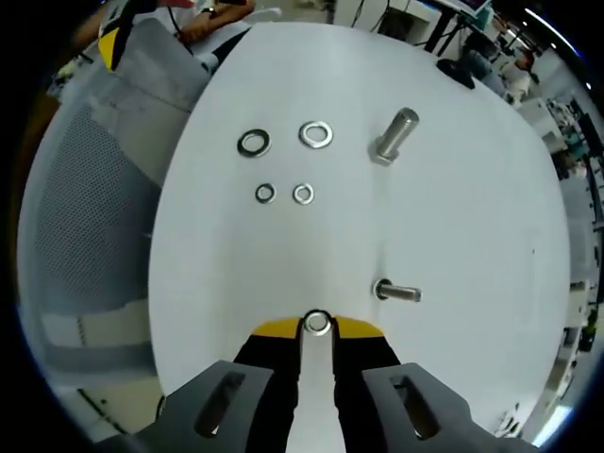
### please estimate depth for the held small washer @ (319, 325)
12.0 centimeters.

